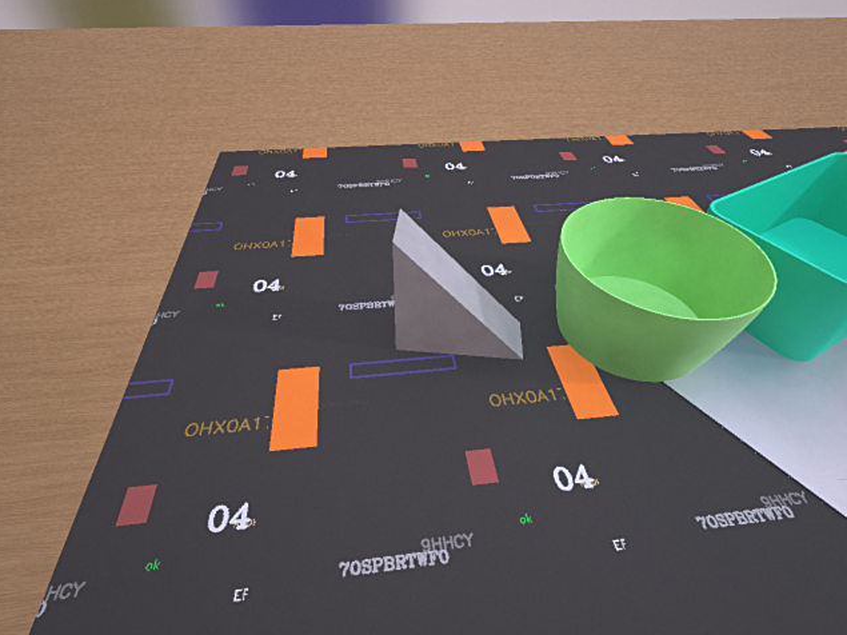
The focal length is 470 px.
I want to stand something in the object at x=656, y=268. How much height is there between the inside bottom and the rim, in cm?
about 7 cm
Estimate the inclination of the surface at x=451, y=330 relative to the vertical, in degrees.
about 0°
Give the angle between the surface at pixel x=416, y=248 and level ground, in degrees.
about 46°
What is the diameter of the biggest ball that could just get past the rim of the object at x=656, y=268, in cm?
about 14 cm
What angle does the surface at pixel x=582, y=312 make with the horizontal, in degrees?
about 81°
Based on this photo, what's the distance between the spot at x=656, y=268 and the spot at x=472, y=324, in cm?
about 19 cm
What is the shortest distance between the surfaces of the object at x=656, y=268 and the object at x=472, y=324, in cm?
about 3 cm
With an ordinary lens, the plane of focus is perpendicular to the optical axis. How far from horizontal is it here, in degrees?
about 46°
